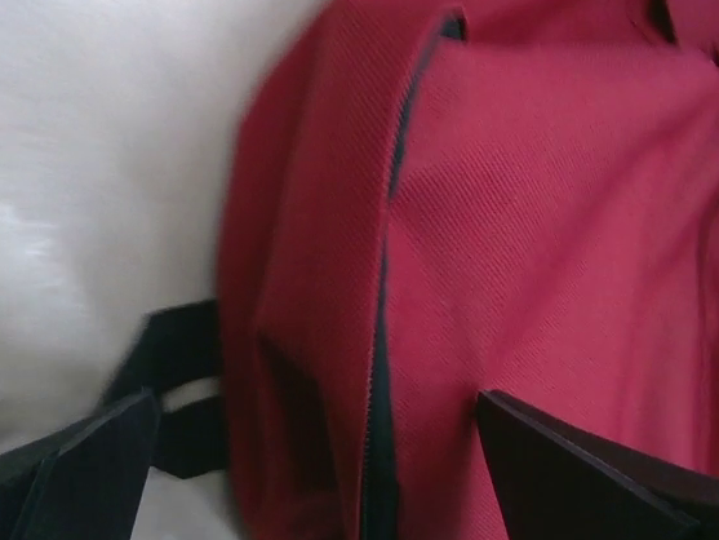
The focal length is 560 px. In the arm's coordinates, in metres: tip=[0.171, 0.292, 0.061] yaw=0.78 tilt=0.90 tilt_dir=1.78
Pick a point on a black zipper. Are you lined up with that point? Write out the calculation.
Black zipper: at (378, 448)
Where the gripper would land if it went straight down: (317, 399)
Offset right in the image: about -0.004 m
Offset up in the image: about -0.003 m
Image right, in the arm's axes = (cos(yaw), sin(yaw)) = (cos(0.78), sin(0.78)) = (0.711, 0.703)
Image up, in the arm's axes = (-sin(yaw), cos(yaw)) = (-0.703, 0.711)
Move = offset right * image right + offset up * image up = -0.004 * (0.711, 0.703) + (-0.003) * (-0.703, 0.711) = (-0.001, -0.005) m
Target = tip + move = (0.171, 0.292) + (-0.001, -0.005) = (0.170, 0.287) m
Distance to move = sqrt((-0.001)^2 + (-0.005)^2) = 0.005 m
Lined up (within 0.02 m)? 0.005 < 0.02, so yes
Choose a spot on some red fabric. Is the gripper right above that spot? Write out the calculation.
Red fabric: at (618, 228)
Where the gripper would land if it went straight down: (317, 399)
Offset right in the image: about 0.092 m
Offset up in the image: about 0.046 m
Image right, in the arm's axes = (cos(yaw), sin(yaw)) = (cos(0.78), sin(0.78)) = (0.711, 0.703)
Image up, in the arm's axes = (-sin(yaw), cos(yaw)) = (-0.703, 0.711)
Move = offset right * image right + offset up * image up = 0.092 * (0.711, 0.703) + 0.046 * (-0.703, 0.711) = (0.033, 0.097) m
Target = tip + move = (0.171, 0.292) + (0.033, 0.097) = (0.204, 0.389) m
Distance to move = sqrt(0.033^2 + 0.097^2) = 0.102 m
Lined up (within 0.02 m)? 0.102 >= 0.02, so no
